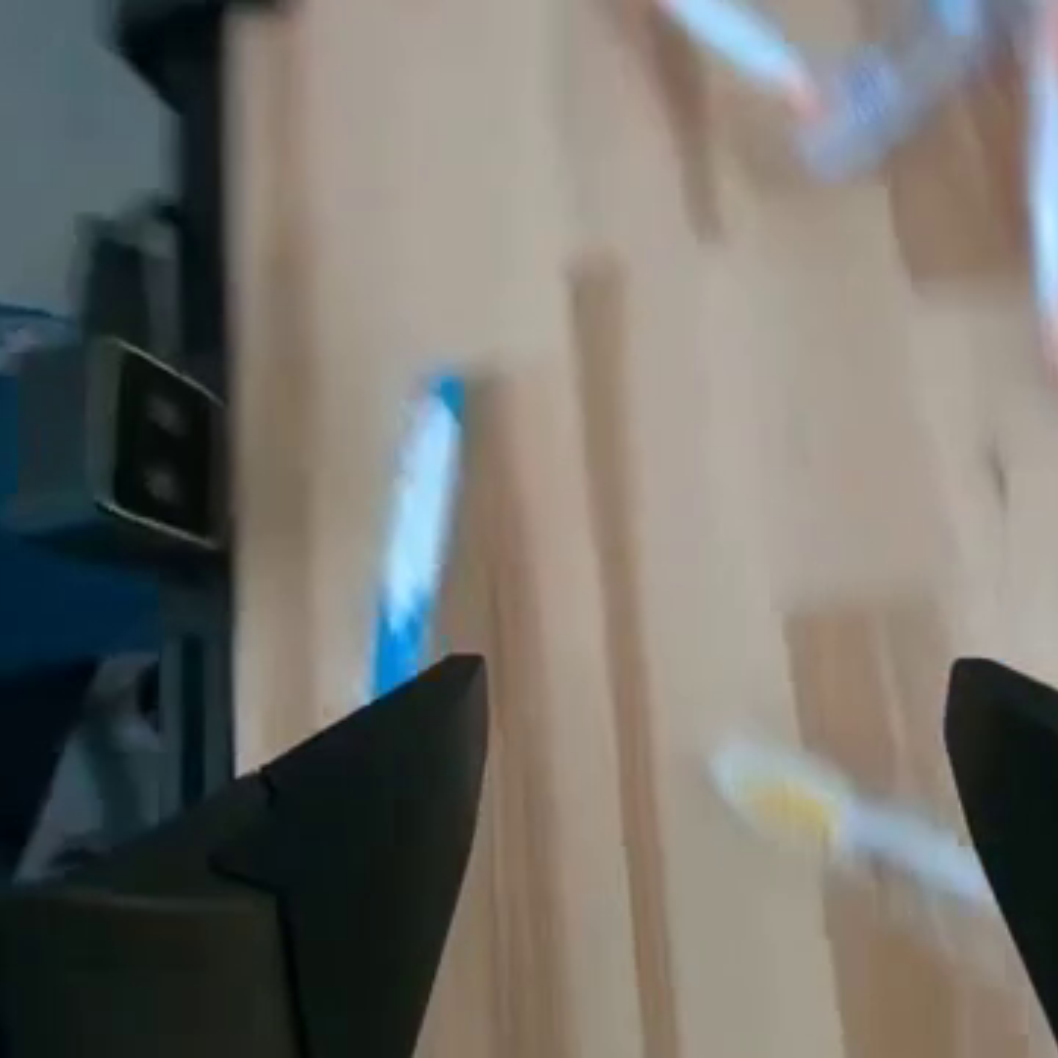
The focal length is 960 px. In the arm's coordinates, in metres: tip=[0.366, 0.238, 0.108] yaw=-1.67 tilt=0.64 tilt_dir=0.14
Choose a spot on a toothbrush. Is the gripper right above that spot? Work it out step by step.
Toothbrush: at (783, 789)
Going straight down, the gripper lands at: (763, 740)
Offset right in the image ≈ 0.004 m
Offset up in the image ≈ -0.011 m
Image right, in the arm's axes = (cos(yaw), sin(yaw)) = (cos(-1.67), sin(-1.67)) = (-0.099, -0.995)
Image up, in the arm's axes = (-sin(yaw), cos(yaw)) = (0.995, -0.099)
Move = offset right × image right + offset up × image up = 0.004 × (-0.099, -0.995) + (-0.011) × (0.995, -0.099) = (-0.011, -0.003) m
Target = tip + move = (0.366, 0.238) + (-0.011, -0.003) = (0.355, 0.235) m
Distance to move = √((-0.011)² + (-0.003)²) = 0.011 m
Lined up (within 0.02 m)? 0.011 < 0.02, so yes
